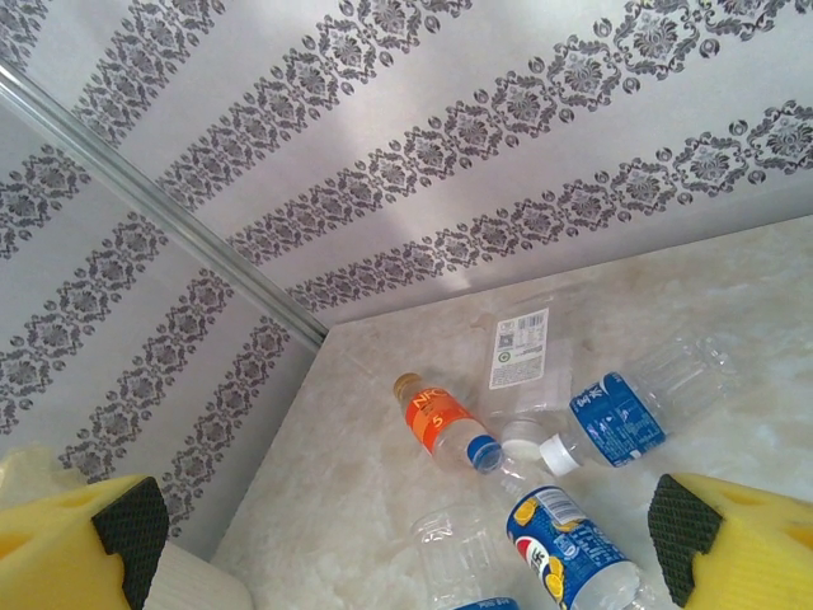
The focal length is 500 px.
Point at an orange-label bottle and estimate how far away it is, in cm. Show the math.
Location: (433, 409)
Edge pixels: (413, 431), (453, 398)
Apparent size = sqrt((453 - 413)**2 + (431 - 398)**2) = 52 px
Real size ~ 5.3 cm
Distance = focal length * real size / apparent size = 500 * 5.3 / 52 = 51.0 cm
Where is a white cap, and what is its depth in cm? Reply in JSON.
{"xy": [557, 458], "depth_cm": 40.1}
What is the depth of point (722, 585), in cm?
7.5
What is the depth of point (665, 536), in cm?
9.0
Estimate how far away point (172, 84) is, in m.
0.60
